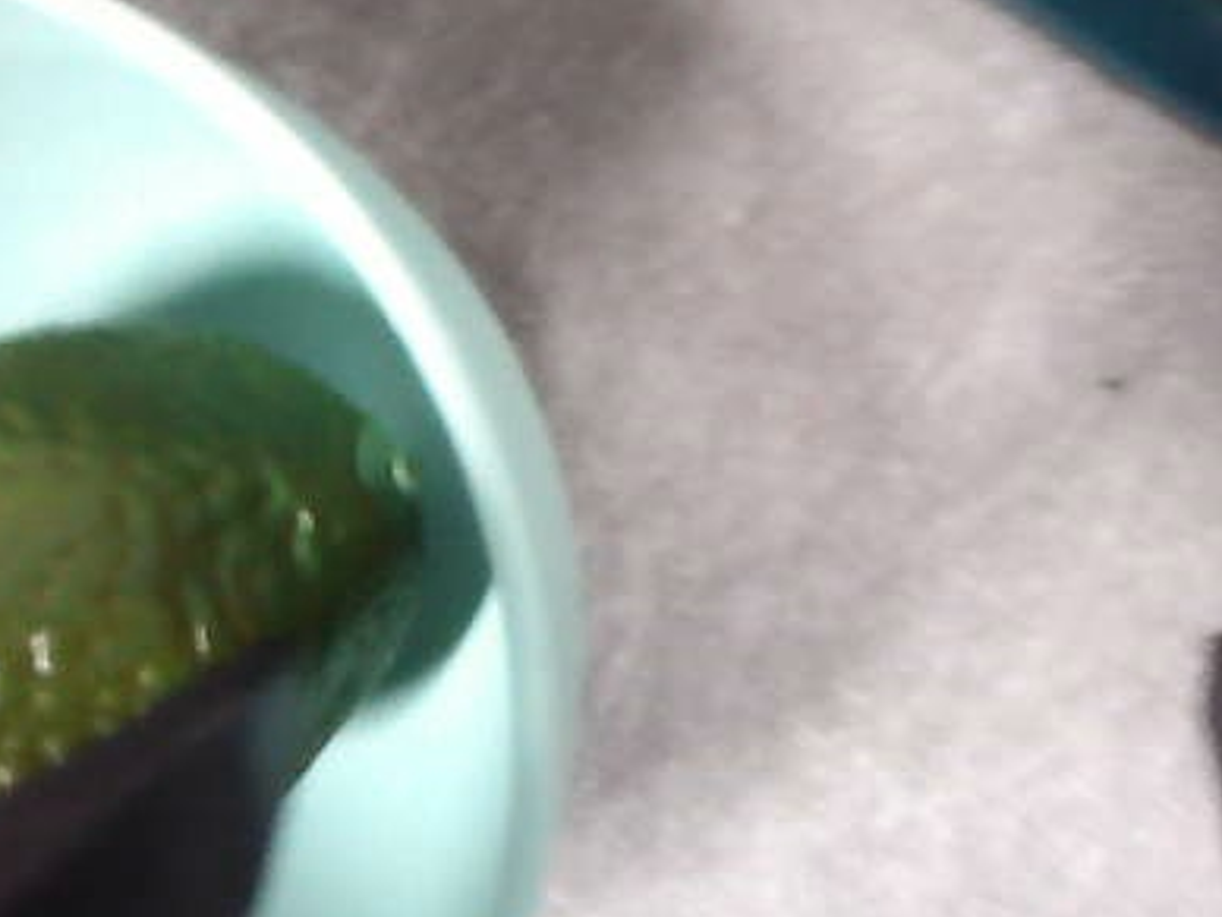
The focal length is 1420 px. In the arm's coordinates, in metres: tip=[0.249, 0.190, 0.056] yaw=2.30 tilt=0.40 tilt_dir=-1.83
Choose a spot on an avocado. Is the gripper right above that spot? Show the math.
Avocado: pixel (4, 568)
Going straight down, the gripper lands at: (822, 599)
Offset right in the picture ≈ -0.052 m
Offset up in the picture ≈ 0.012 m
Picture right, in the arm's axes = (cos(yaw), sin(yaw)) = (cos(2.30), sin(2.30)) = (-0.666, 0.746)
Picture up, in the arm's axes = (-sin(yaw), cos(yaw)) = (-0.746, -0.666)
Move = offset right * picture right + offset up * picture up = -0.052 * (-0.666, 0.746) + 0.012 * (-0.746, -0.666) = (0.026, -0.047) m
Target = tip + move = (0.249, 0.190) + (0.026, -0.047) = (0.275, 0.143) m
Distance to move = sqrt(0.026^2 + (-0.047)^2) = 0.054 m
Lined up (within 0.02 m)? 0.054 >= 0.02, so no
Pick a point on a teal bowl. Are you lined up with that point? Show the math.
Teal bowl: pixel (508, 474)
Going straight down, the gripper lands at: (822, 599)
Offset right in the picture ≈ -0.014 m
Offset up in the picture ≈ 0.020 m
Picture right, in the arm's axes = (cos(yaw), sin(yaw)) = (cos(2.30), sin(2.30)) = (-0.666, 0.746)
Picture up, in the arm's axes = (-sin(yaw), cos(yaw)) = (-0.746, -0.666)
Move = offset right * picture right + offset up * picture up = -0.014 * (-0.666, 0.746) + 0.020 * (-0.746, -0.666) = (-0.006, -0.024) m
Target = tip + move = (0.249, 0.190) + (-0.006, -0.024) = (0.243, 0.166) m
Distance to move = sqrt((-0.006)^2 + (-0.024)^2) = 0.025 m
Lined up (within 0.02 m)? 0.025 >= 0.02, so no
